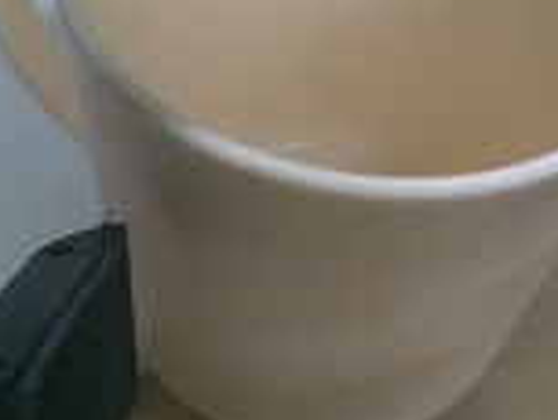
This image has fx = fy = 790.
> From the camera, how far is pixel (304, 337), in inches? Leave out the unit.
5.1
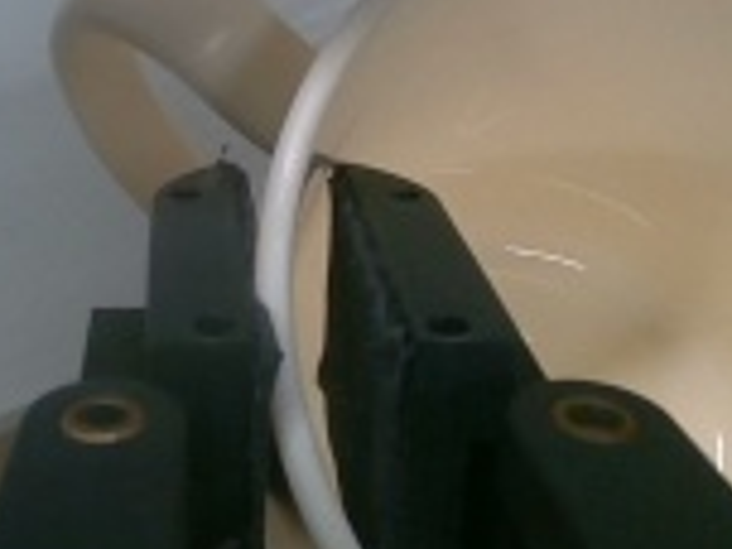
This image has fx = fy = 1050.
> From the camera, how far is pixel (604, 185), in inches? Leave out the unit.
7.0
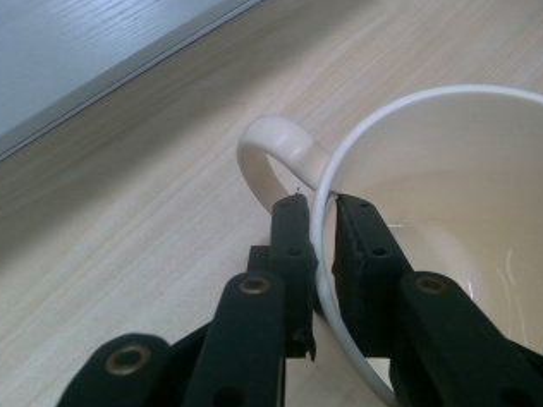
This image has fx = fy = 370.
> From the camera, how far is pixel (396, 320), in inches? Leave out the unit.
3.0
